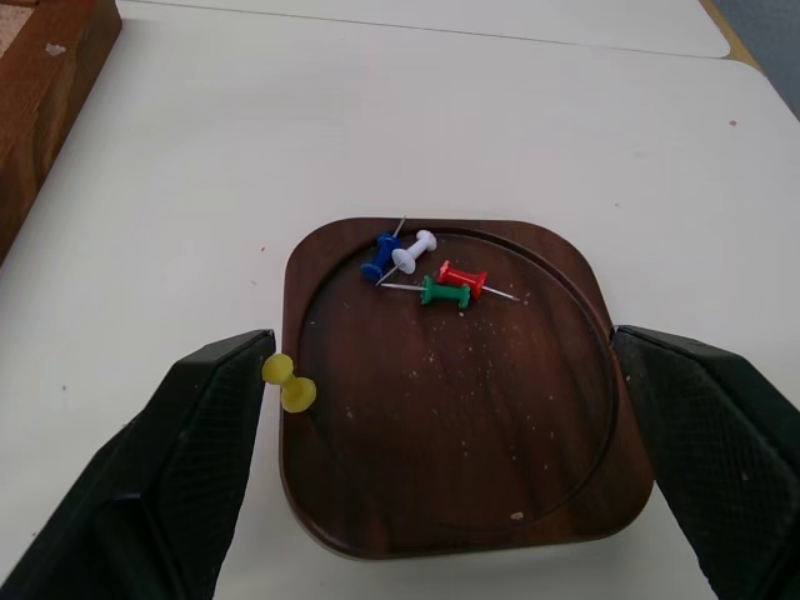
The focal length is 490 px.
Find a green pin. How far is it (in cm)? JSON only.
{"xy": [431, 290], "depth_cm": 14.5}
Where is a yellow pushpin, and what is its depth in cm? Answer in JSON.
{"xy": [298, 390], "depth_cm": 11.6}
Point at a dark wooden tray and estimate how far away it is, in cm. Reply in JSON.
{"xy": [473, 428], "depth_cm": 12.9}
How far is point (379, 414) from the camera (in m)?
0.126
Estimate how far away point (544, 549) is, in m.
0.121
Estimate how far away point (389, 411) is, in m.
0.127
